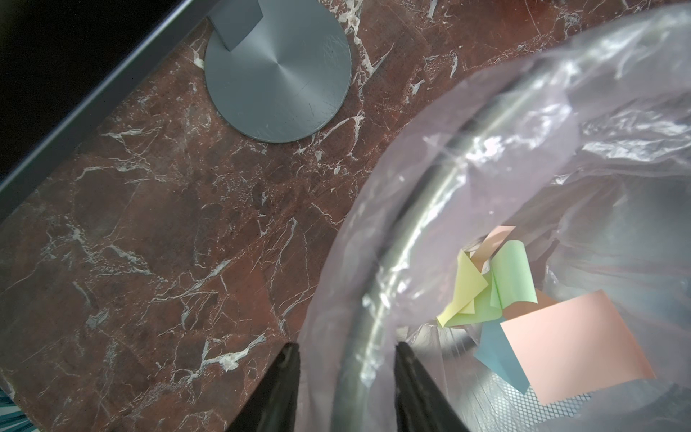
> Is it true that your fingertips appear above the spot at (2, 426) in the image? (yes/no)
Yes
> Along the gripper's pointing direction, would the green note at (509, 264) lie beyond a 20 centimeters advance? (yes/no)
No
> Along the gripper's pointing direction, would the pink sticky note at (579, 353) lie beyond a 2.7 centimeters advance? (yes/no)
Yes
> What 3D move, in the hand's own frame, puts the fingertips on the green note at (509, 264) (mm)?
right 150, down 48 and forward 114
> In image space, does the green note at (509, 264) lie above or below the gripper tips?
Above
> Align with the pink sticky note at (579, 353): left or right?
right
